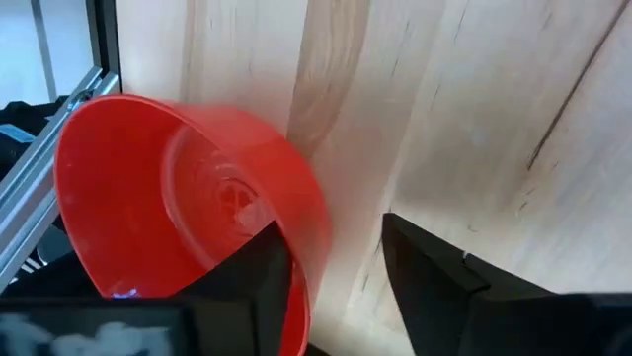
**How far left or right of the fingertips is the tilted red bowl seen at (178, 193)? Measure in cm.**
left by 8.1 centimetres

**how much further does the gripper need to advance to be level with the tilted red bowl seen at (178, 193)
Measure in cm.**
5.7 centimetres

